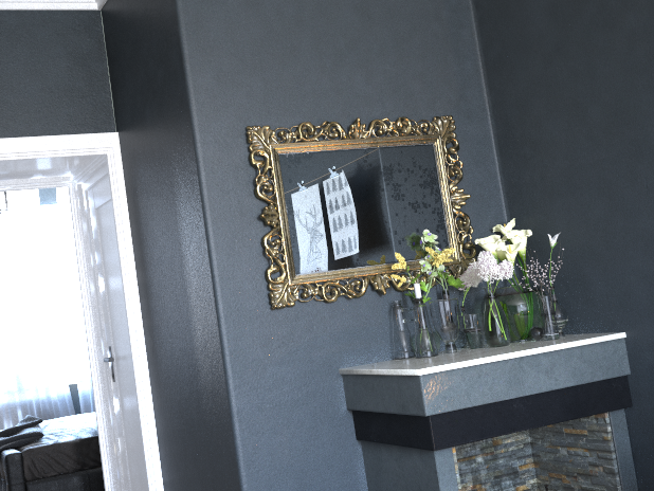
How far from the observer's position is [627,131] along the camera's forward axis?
12.4 ft

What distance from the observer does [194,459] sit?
422 centimetres

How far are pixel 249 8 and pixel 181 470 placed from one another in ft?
7.03

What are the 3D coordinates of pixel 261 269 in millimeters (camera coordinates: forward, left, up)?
(3878, 270, -98)

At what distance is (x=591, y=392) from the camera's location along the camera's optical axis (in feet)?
12.6

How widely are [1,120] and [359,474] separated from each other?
2.44 meters

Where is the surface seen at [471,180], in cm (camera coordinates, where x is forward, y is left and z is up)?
(442, -67, 30)

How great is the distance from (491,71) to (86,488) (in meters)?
3.84

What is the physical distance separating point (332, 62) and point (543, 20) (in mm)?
925

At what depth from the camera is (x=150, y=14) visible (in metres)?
4.15

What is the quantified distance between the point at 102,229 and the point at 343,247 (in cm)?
194

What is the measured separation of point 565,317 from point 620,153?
729mm

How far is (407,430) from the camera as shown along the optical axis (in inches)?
142

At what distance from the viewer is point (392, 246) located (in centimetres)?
415

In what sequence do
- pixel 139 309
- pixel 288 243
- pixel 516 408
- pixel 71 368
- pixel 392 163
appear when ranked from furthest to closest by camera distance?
pixel 71 368, pixel 139 309, pixel 392 163, pixel 288 243, pixel 516 408

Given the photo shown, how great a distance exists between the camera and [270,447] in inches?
150

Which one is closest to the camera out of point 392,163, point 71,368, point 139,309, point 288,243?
point 288,243

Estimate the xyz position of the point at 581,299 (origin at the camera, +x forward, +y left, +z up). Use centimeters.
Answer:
(411, -108, -23)

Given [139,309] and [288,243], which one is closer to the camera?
[288,243]

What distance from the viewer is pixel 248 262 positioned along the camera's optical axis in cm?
385

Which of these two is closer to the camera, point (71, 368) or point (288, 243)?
point (288, 243)

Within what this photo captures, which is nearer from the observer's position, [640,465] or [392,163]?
[640,465]

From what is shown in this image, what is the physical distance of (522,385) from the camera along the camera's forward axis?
3658 millimetres
